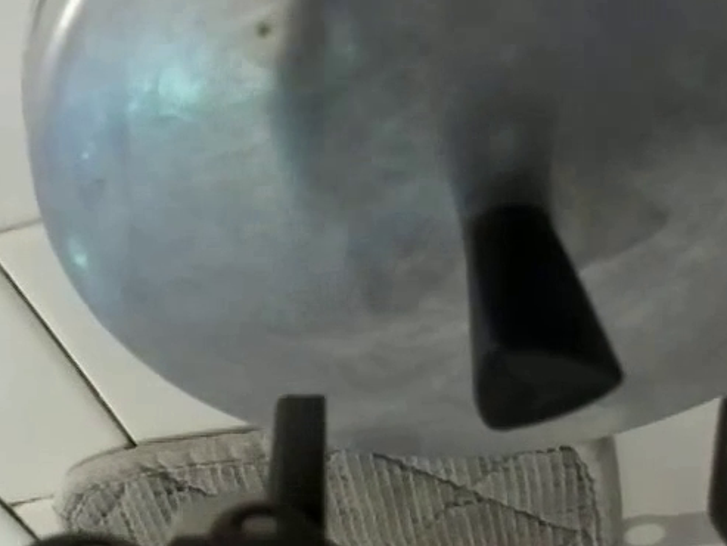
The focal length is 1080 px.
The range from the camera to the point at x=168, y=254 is 7 inches.
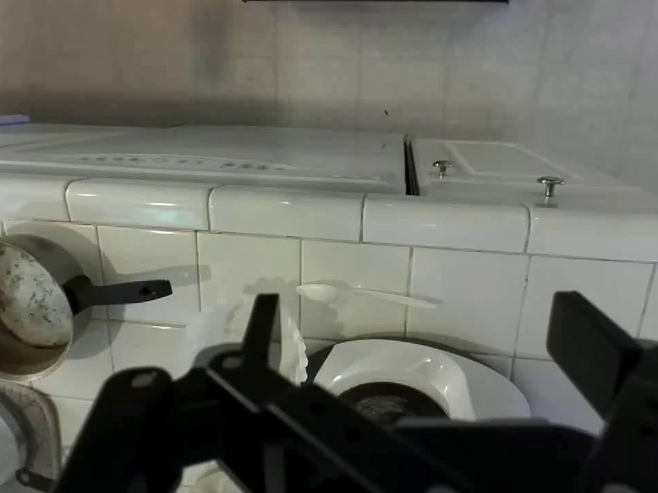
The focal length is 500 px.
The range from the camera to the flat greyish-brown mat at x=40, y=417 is 24 inches.
